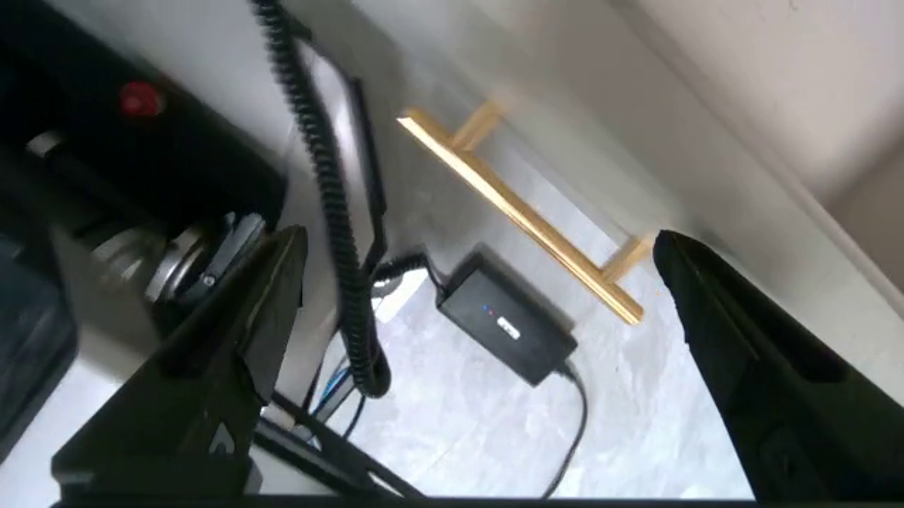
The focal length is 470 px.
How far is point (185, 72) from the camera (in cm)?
40.0
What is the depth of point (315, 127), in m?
0.38
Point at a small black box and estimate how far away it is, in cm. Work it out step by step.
Pixel: (488, 305)
Opposite edges: (452, 276), (559, 364)
Size in the image = √((559 − 452)² + (364 − 276)²) = 139 px
Real size ≈ 21.4 cm
Distance = focal length × real size ÷ size in the image = 470 × 21.4 ÷ 139 = 72.4 cm
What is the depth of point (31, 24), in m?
0.38
